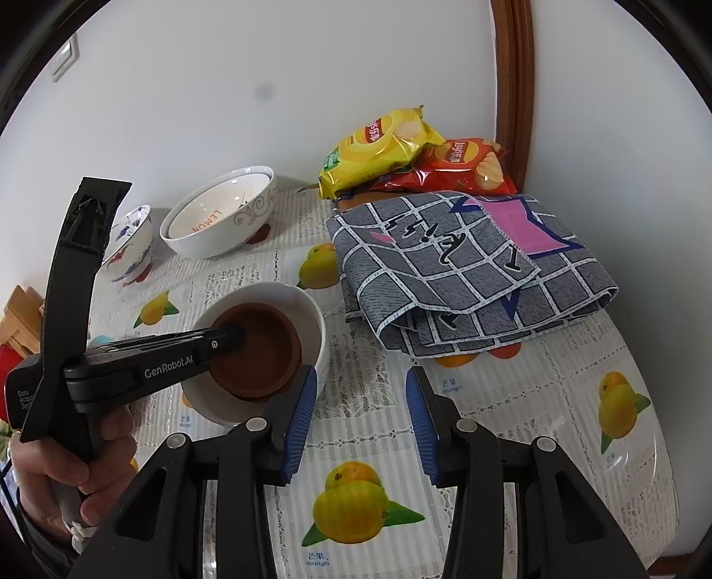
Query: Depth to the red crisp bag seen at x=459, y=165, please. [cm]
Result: 30.8 cm
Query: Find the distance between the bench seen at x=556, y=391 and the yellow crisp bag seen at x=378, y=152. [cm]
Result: 33.3 cm
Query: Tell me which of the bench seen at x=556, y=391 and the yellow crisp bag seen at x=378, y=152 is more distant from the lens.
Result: the yellow crisp bag
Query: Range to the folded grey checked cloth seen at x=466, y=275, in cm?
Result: 23.4 cm
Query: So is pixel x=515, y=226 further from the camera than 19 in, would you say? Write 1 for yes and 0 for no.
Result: 0
